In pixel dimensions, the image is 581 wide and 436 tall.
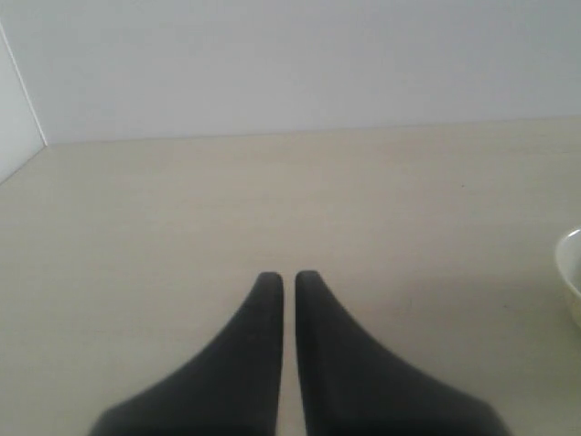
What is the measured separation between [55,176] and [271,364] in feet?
2.060

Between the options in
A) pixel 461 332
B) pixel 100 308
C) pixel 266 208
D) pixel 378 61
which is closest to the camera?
pixel 461 332

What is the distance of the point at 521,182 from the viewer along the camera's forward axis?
0.515 meters

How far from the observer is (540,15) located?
565mm

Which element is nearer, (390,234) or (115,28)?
(390,234)

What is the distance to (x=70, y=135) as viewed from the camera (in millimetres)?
692

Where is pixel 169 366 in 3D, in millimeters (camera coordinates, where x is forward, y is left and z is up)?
(335, 88, -108)

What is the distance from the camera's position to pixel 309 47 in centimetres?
59.8

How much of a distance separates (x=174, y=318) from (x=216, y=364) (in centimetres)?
31.9

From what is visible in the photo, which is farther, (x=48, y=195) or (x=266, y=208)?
(x=48, y=195)

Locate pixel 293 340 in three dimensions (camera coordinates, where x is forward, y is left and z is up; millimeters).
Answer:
(113, -1, -30)

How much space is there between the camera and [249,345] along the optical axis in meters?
0.079

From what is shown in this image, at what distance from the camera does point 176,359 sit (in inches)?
13.38

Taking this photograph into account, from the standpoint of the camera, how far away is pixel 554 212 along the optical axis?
46.3cm

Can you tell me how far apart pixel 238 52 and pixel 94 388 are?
0.450 m

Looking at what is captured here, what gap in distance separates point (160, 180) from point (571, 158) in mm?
512

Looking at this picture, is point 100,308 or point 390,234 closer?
point 100,308

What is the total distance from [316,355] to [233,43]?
0.588m

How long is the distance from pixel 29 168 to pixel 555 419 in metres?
0.663

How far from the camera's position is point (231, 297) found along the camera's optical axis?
391 millimetres

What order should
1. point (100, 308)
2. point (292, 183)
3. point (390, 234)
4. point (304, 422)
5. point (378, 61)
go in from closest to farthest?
point (304, 422)
point (100, 308)
point (390, 234)
point (292, 183)
point (378, 61)

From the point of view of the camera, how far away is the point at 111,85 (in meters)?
0.641

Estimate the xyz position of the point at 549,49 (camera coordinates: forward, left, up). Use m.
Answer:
(0.590, -0.340, 0.222)
